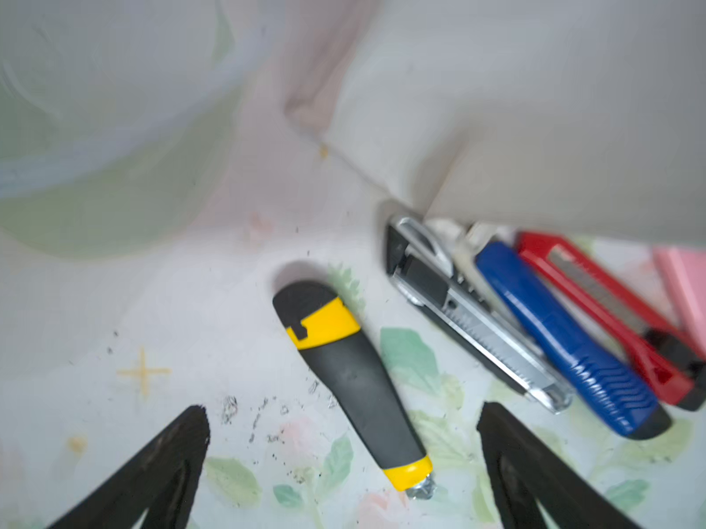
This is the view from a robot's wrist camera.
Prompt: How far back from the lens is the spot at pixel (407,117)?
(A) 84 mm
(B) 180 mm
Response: B

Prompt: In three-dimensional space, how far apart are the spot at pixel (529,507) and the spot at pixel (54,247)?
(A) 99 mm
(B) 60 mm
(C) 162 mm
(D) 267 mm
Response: D

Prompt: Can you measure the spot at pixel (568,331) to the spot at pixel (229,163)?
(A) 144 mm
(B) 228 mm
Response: B

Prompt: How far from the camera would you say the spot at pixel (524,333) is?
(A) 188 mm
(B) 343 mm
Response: A

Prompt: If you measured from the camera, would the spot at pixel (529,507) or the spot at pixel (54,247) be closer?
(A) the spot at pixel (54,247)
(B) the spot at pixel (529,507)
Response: B

